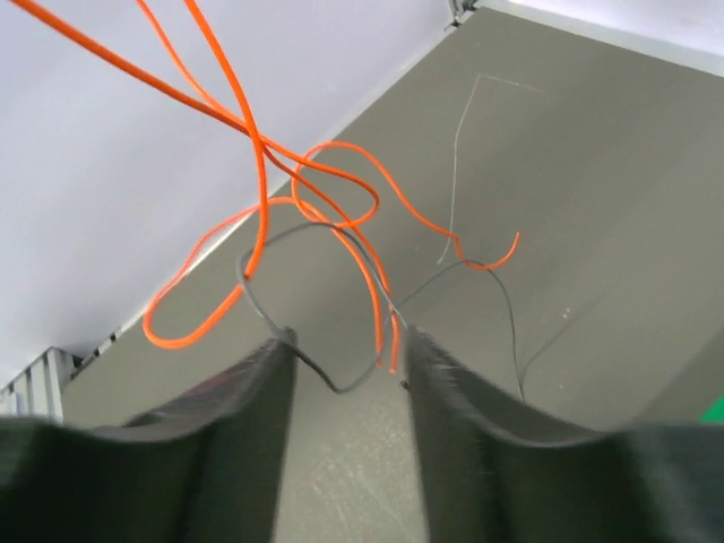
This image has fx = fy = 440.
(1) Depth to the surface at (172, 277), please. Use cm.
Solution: 60.9 centimeters
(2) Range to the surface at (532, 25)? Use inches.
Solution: 19.4 inches
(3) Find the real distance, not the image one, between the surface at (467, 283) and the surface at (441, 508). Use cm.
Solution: 30.1 centimeters
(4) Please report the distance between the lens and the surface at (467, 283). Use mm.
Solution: 375 millimeters
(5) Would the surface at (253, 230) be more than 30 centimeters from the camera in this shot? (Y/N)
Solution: Y
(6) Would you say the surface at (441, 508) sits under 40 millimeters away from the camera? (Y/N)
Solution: N
